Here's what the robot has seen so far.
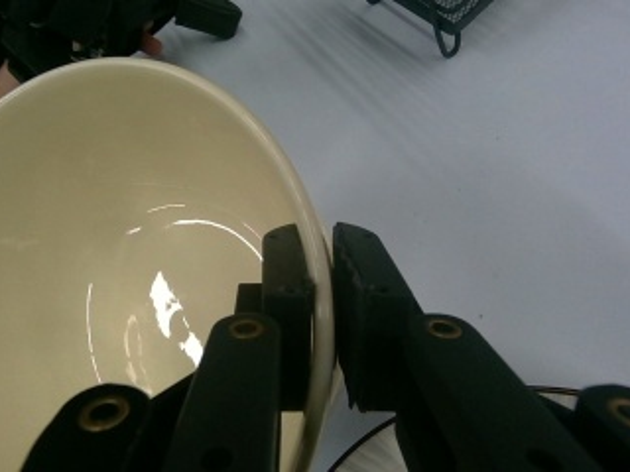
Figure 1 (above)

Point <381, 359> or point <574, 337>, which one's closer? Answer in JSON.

{"result": "point <381, 359>"}

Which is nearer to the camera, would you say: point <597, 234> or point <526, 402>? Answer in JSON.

{"result": "point <526, 402>"}

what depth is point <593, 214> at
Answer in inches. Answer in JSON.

{"result_in": 7.3}

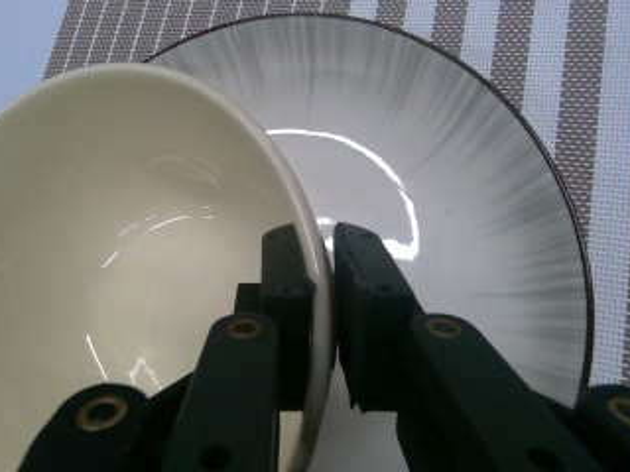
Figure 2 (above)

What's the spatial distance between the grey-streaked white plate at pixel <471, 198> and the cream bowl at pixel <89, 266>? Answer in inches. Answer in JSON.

{"result_in": 5.0}

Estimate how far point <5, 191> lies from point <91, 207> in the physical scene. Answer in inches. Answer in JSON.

{"result_in": 1.1}

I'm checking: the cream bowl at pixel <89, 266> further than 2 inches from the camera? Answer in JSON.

{"result": true}

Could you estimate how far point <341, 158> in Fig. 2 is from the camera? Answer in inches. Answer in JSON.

{"result_in": 6.1}

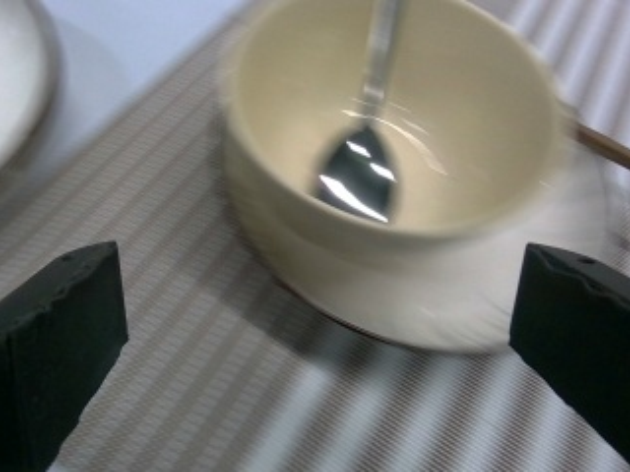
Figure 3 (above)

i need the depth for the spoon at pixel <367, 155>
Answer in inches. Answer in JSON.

{"result_in": 7.0}

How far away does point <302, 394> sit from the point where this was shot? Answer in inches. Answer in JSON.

{"result_in": 6.7}

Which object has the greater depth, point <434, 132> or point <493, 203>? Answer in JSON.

{"result": "point <434, 132>"}

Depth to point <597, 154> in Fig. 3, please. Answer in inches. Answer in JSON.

{"result_in": 8.4}

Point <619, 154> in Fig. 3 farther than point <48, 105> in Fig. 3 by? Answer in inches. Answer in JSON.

{"result_in": 1.5}

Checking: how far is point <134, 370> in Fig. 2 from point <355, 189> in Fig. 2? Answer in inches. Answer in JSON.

{"result_in": 3.9}

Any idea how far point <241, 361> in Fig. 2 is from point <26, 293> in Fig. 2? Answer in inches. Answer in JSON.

{"result_in": 3.7}

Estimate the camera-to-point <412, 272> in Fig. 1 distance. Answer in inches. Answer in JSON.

{"result_in": 8.0}

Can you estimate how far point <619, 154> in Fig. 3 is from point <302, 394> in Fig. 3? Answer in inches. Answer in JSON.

{"result_in": 7.1}

